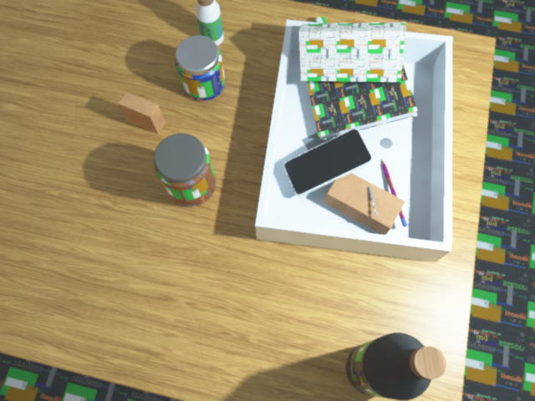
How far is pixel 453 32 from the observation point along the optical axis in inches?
37.70

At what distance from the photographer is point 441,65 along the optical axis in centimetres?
86.8

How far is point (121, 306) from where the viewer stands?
0.776 m

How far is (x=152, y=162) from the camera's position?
86.5 centimetres

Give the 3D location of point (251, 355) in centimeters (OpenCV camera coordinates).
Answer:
(-2.5, 24.2, 74.7)

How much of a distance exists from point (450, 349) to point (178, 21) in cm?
79.2

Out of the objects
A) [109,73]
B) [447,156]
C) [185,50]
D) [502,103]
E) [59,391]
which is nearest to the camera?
[447,156]

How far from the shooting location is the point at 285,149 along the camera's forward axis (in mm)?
868

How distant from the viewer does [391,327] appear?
0.760 metres

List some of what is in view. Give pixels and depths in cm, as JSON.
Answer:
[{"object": "box", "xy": [352, 52], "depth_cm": 80.0}, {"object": "book", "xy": [359, 104], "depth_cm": 84.7}]

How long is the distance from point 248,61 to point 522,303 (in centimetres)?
120.8

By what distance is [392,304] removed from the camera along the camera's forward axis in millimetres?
772

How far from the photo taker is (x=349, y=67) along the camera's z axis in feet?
2.684

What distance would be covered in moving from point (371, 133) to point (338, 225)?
189mm

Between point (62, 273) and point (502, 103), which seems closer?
point (62, 273)

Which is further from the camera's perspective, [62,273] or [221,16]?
[221,16]

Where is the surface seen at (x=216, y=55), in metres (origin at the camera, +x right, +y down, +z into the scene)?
(-0.089, -0.251, 0.829)

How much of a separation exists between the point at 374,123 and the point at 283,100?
178 millimetres
